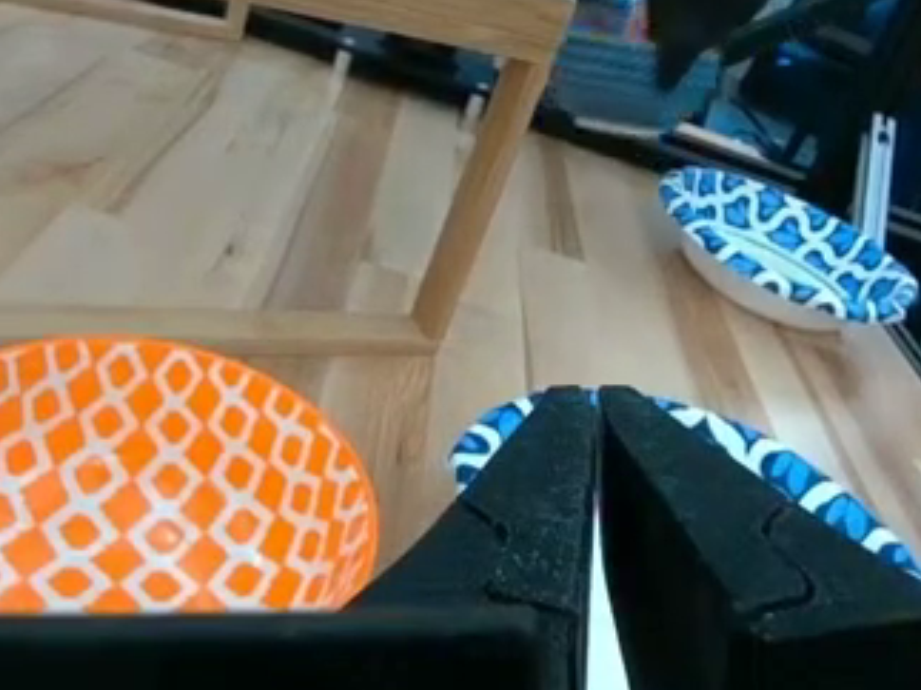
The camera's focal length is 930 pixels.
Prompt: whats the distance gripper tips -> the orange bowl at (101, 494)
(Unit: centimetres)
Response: 19.9 cm from the fingertips.

